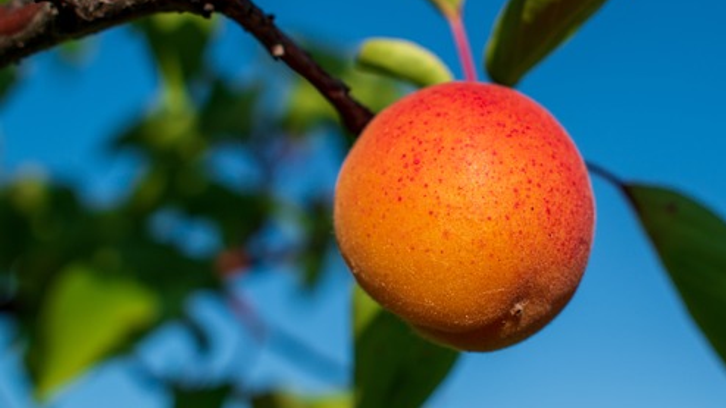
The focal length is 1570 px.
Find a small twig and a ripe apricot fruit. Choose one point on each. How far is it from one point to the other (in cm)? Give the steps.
Small twig: at (297, 60), depth ~ 27.0 cm
Ripe apricot fruit: at (466, 215), depth ~ 25.4 cm
Gap across the image ~ 3.9 cm
Depth gap = 27.0 - 25.4 = 1.6 cm
Straight-line distance = sqrt(gap across the image**2 + depth gap**2) = sqrt(3.9**2 + 1.6**2) = 4.2 cm
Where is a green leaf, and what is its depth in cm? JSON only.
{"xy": [388, 382], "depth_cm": 30.7}
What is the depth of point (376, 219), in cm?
26.0
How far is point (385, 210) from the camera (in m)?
0.26
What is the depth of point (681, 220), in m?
0.31
